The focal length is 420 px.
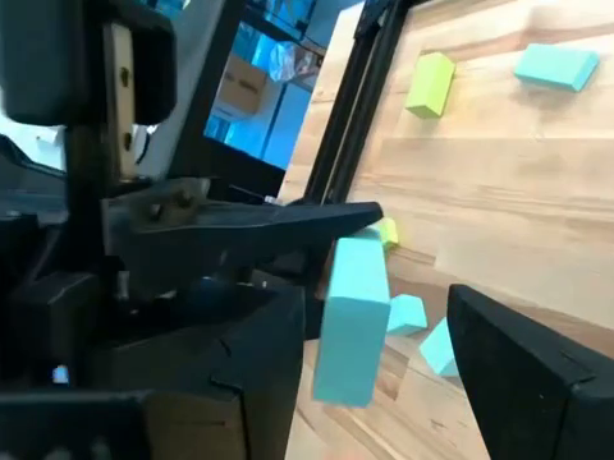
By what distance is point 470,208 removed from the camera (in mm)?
381

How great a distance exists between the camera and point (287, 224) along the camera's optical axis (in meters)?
0.154

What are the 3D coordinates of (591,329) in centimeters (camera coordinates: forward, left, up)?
(27.0, -19.7, -6.9)

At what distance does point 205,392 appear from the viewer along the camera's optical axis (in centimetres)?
5.8

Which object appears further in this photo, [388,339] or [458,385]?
[388,339]

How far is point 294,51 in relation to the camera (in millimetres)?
2374

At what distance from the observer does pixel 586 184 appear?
298 millimetres

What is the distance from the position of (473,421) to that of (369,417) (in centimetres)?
12.2

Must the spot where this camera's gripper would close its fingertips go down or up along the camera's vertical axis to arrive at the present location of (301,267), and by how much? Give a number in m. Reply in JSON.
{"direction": "down", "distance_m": 0.029}

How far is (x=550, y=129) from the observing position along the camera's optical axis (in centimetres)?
33.5

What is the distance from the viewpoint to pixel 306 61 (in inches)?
90.62

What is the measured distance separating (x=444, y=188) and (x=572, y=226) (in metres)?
0.136

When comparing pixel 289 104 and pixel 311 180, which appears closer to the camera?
pixel 311 180

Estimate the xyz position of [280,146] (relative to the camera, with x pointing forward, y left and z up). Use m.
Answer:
(2.791, 0.168, 0.557)

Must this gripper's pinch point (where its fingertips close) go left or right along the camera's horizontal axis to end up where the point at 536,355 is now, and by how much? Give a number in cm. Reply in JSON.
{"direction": "right", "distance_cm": 1.8}

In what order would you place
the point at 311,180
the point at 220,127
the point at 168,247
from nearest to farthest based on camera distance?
the point at 168,247 < the point at 311,180 < the point at 220,127

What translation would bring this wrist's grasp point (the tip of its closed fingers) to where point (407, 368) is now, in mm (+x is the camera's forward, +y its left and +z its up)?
(284, -77, -114)

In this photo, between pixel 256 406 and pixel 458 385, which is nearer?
pixel 256 406

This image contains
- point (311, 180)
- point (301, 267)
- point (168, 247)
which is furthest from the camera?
point (311, 180)

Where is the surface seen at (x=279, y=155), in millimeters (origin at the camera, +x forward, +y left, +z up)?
(2771, 175, 494)

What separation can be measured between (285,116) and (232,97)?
0.605 m

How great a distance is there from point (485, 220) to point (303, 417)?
12.43 inches

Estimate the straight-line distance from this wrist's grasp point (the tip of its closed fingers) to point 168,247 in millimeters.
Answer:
77

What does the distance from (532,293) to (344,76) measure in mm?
412

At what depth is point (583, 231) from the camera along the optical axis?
0.955ft

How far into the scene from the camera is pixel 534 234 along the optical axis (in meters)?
0.322

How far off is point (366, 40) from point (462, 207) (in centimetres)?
31.9
